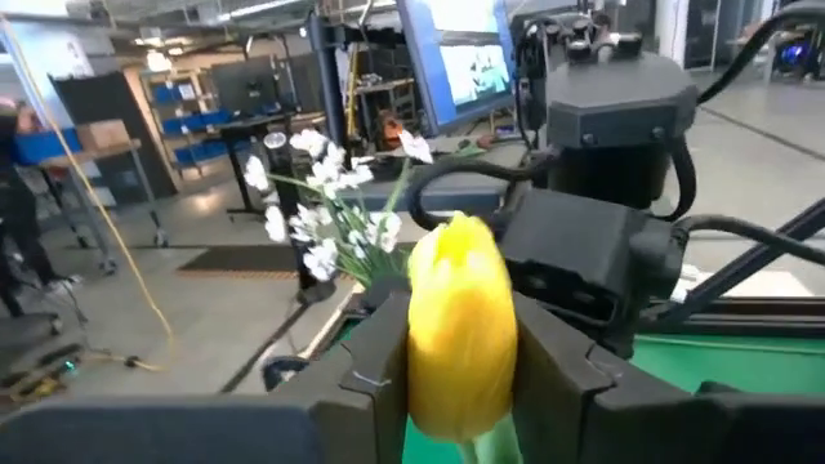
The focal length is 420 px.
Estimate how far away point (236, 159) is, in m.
3.998
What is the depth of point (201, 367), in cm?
207.2
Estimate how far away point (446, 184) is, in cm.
94.2
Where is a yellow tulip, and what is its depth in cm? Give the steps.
Position in the image: (462, 340)
Endpoints: (409, 328), (516, 328)
Size in the image = 516 − 409 = 107 px
Physical size ≈ 2.2 cm
Distance from the camera = focal length × physical size / size in the image = 420 × 2.2 / 107 = 8.6 cm
